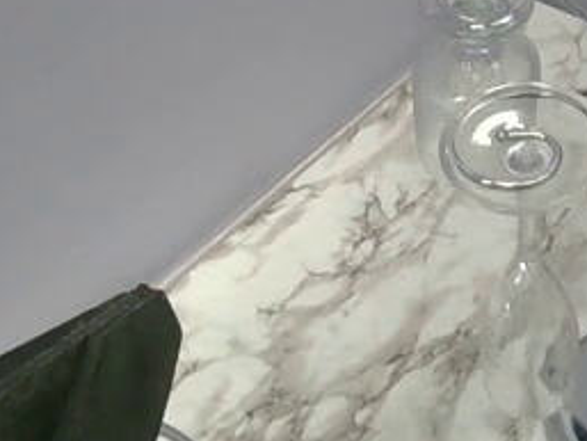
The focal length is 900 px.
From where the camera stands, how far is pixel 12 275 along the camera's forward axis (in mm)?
697

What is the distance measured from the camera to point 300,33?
0.781 meters

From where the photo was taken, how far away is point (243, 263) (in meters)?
0.790

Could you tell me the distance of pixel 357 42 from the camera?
2.749 feet

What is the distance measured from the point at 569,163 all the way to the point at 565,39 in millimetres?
587

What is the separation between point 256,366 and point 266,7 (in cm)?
28.7

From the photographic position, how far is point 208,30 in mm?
709

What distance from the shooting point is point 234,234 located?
32.02 inches

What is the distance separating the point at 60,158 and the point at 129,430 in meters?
0.561

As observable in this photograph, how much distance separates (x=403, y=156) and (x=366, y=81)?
9.5 cm

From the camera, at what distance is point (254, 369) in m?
0.721

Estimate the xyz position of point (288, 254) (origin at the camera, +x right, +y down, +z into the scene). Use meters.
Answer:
(-0.002, 0.029, 0.785)

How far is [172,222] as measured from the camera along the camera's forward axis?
30.93 inches

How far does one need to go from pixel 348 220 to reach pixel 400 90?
0.171m

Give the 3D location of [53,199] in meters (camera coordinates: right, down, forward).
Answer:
(-0.169, -0.015, 0.688)

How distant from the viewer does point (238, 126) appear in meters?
0.785

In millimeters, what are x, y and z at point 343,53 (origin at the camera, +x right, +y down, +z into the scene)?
(48, -154, 832)
